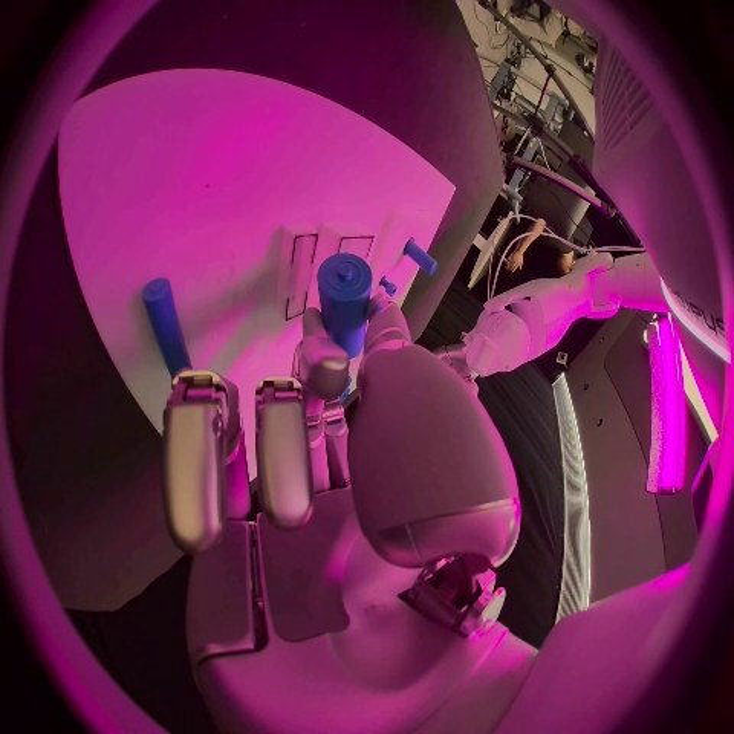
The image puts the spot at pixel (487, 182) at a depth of 34.8cm.
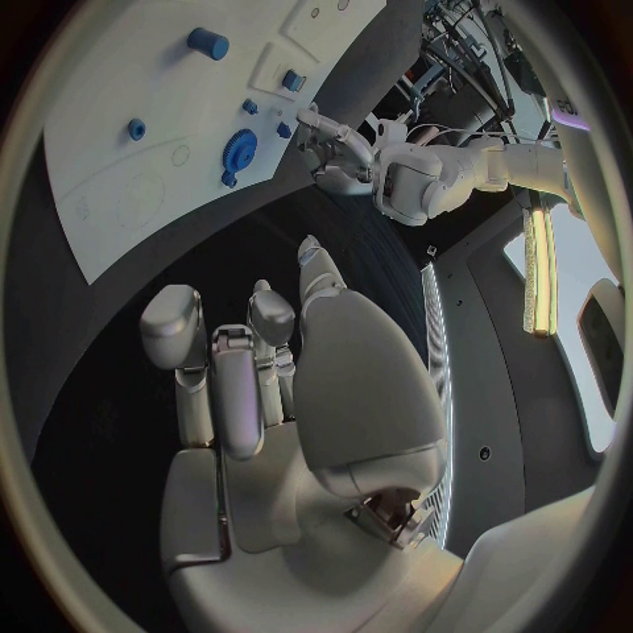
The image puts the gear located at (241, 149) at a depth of 20.5cm.
